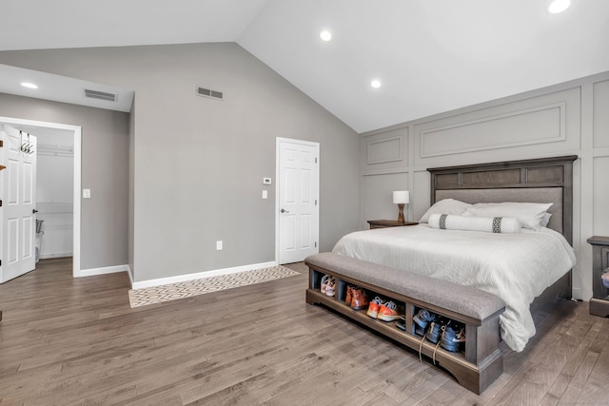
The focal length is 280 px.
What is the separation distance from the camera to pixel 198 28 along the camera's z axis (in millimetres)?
3211

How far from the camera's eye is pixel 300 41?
3.61m

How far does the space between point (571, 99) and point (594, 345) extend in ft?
8.00

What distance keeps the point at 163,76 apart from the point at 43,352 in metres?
2.91

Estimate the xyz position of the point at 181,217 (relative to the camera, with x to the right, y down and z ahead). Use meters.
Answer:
(-1.53, 0.18, 3.49)

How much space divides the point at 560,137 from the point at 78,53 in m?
5.17

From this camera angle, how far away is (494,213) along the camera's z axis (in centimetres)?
305

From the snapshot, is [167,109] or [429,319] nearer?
[429,319]

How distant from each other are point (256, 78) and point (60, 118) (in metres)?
2.58

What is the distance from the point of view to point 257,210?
13.5 feet

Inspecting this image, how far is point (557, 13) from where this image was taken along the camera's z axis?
239 centimetres

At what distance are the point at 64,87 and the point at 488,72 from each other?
4724mm

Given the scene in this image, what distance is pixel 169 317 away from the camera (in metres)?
2.48

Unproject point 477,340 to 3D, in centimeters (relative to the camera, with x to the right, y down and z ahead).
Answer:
(94, 75, 152)

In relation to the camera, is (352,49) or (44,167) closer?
(352,49)

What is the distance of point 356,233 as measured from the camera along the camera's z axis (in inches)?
113

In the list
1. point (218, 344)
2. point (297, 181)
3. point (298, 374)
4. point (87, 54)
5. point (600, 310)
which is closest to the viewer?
point (298, 374)

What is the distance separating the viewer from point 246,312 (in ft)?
8.48

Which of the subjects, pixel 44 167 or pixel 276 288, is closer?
pixel 276 288

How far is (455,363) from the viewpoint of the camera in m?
1.60

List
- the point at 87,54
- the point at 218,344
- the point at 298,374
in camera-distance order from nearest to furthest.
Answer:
the point at 298,374, the point at 218,344, the point at 87,54

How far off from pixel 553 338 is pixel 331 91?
383 centimetres

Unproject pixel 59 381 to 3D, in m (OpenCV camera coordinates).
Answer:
(-1.40, 1.02, 1.60)
